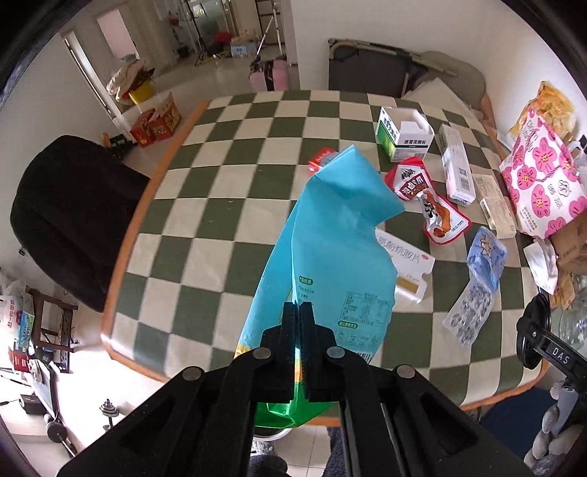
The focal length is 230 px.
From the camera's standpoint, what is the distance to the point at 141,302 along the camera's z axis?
0.314 metres

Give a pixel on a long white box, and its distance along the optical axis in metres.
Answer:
(457, 169), 0.332 metres

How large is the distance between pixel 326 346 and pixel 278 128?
18.79 inches

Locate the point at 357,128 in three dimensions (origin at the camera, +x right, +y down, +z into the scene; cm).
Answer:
(13.5, -26.3, 42.7)

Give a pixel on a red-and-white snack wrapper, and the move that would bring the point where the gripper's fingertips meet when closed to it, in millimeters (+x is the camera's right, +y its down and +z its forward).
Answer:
(440, 217), offset (228, -86, 167)

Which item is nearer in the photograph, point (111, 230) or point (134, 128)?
point (111, 230)

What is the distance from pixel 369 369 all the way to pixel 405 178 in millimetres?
359

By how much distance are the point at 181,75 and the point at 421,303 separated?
4.035 m

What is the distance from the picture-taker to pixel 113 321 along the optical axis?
30.1cm

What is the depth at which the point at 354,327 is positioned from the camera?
0.430 feet

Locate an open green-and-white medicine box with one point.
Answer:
[404, 136]

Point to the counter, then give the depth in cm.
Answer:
(228, 206), 37.1 cm

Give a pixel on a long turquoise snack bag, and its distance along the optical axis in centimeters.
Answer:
(330, 250), 13.6 centimeters

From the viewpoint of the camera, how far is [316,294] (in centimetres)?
12.6

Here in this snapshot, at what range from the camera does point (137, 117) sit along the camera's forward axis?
6.627ft

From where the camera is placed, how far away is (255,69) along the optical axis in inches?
42.23

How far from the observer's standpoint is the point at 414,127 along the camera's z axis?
31.7 cm

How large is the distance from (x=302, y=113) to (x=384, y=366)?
53.1 cm

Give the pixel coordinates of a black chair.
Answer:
[70,217]

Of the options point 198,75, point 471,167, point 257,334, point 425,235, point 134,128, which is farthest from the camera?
point 198,75

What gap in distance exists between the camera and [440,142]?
0.399 metres

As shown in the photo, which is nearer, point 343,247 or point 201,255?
point 343,247

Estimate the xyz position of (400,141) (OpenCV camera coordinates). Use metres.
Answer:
(0.190, -0.196, 0.344)
